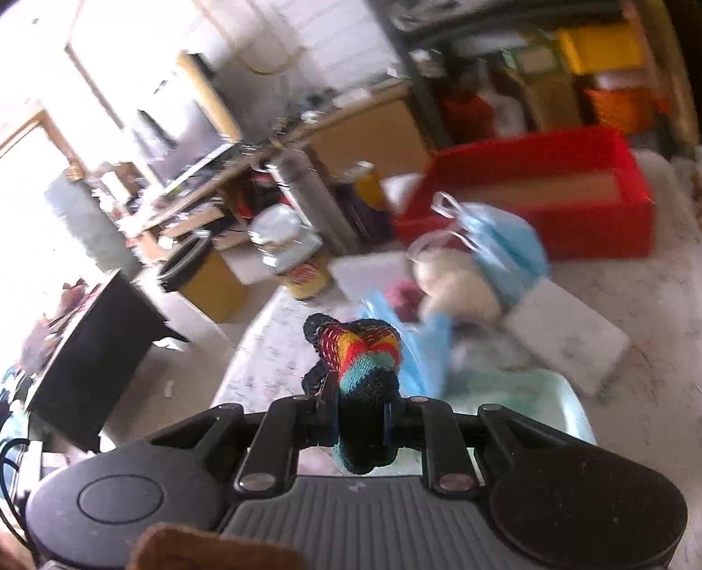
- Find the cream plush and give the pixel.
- x=458, y=283
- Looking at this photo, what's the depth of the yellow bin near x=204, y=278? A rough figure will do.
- About 43 inches.
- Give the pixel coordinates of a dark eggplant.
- Not in this picture.
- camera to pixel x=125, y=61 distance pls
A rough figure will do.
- About 51 inches.
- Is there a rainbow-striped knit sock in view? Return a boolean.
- True
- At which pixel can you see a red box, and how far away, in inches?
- x=580, y=225, 10 inches
